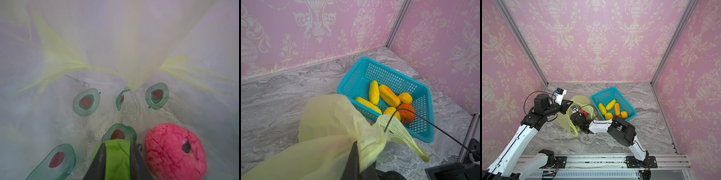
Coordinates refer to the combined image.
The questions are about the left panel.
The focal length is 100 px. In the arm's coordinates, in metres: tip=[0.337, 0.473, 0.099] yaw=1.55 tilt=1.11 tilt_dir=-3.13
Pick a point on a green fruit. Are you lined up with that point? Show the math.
Green fruit: at (115, 161)
Where the gripper would land if lowered straight down: (115, 147)
Gap right in the picture ≈ 0.000 m
Gap up in the picture ≈ -0.010 m
Picture right, in the arm's axes = (cos(yaw), sin(yaw)) = (cos(1.55), sin(1.55)) = (0.021, 1.000)
Picture up, in the arm's axes = (-sin(yaw), cos(yaw)) = (-1.000, 0.021)
Move = gap right · picture right + gap up · picture up = 0.000 · (0.021, 1.000) + (-0.010) · (-1.000, 0.021) = (0.010, 0.000) m
Goal = tip + move = (0.337, 0.473) + (0.010, 0.000) = (0.347, 0.473) m
Length of the move = √(0.010² + 0.000²) = 0.010 m
Lined up (within 0.02 m)? 0.010 < 0.02, so yes
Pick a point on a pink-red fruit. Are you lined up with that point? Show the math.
Pink-red fruit: at (175, 152)
Where the gripper would land if lowered straight down: (115, 147)
Gap right in the picture ≈ 0.067 m
Gap up in the picture ≈ -0.001 m
Picture right, in the arm's axes = (cos(yaw), sin(yaw)) = (cos(1.55), sin(1.55)) = (0.021, 1.000)
Picture up, in the arm's axes = (-sin(yaw), cos(yaw)) = (-1.000, 0.021)
Move = gap right · picture right + gap up · picture up = 0.067 · (0.021, 1.000) + (-0.001) · (-1.000, 0.021) = (0.002, 0.067) m
Goal = tip + move = (0.337, 0.473) + (0.002, 0.067) = (0.339, 0.540) m
Length of the move = √(0.002² + 0.067²) = 0.067 m
Lined up (within 0.02 m)? 0.067 ≥ 0.02, so no
